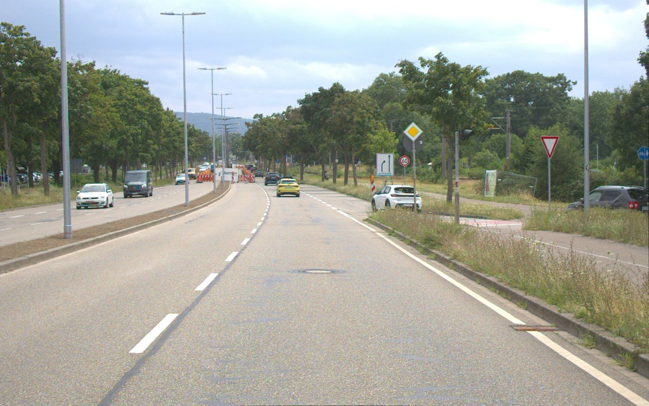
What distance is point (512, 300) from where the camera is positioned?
1521 cm

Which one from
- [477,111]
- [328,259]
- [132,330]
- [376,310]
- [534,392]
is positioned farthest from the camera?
[477,111]

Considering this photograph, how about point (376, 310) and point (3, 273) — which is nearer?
point (376, 310)

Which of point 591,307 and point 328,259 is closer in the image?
point 591,307

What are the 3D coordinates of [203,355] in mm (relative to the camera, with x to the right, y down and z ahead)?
(-1043, 1364, 10146)

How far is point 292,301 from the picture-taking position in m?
14.8

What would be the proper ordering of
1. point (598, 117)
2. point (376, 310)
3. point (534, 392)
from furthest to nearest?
point (598, 117), point (376, 310), point (534, 392)

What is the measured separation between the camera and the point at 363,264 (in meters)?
21.3

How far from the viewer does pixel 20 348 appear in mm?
10504

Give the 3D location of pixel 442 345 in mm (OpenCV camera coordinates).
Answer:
(1137, 1374, 10927)

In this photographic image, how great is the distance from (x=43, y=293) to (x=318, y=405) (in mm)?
8580

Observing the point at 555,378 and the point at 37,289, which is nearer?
the point at 555,378

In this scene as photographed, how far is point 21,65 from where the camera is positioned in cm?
7772

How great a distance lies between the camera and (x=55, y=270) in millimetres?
19272

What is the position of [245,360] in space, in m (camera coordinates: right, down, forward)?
(-0.66, 1.38, 9.94)

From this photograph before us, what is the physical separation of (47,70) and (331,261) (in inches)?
2418

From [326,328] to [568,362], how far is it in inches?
117

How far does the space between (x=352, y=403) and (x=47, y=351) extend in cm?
351

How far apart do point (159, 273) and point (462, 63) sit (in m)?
42.9

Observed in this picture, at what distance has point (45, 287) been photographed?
53.9 ft

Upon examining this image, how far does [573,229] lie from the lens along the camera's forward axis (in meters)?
30.4

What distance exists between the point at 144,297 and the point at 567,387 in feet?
25.0

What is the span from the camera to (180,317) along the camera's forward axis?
12.9m
